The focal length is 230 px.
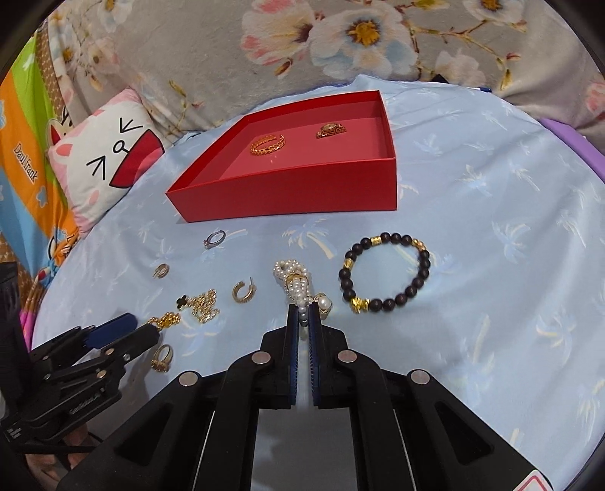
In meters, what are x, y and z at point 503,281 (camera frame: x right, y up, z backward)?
(0.135, -0.019, -0.115)

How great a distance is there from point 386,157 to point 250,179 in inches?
6.08

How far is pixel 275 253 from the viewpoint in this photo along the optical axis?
18.9cm

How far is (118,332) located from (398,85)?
0.58m

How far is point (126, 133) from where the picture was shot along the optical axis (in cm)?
42.9

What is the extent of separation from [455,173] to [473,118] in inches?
7.05

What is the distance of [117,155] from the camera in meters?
0.42

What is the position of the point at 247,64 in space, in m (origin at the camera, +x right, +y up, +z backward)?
(-0.130, 0.435, -0.396)

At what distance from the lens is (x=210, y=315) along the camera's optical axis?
0.541ft

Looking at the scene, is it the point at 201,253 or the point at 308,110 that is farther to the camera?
the point at 308,110

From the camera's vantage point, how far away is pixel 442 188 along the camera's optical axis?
186 millimetres

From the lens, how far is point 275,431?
3.96 inches

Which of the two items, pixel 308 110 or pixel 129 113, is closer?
pixel 308 110

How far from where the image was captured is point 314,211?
0.21 m

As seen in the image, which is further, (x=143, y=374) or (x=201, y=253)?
(x=201, y=253)

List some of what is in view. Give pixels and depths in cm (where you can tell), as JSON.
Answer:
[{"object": "gold ring", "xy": [163, 358]}, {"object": "black bead bracelet", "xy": [386, 272]}, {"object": "red box", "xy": [287, 193], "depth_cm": 19.5}, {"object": "pearl bracelet", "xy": [293, 280]}]

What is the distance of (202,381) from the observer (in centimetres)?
6.5

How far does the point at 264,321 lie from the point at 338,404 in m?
0.09
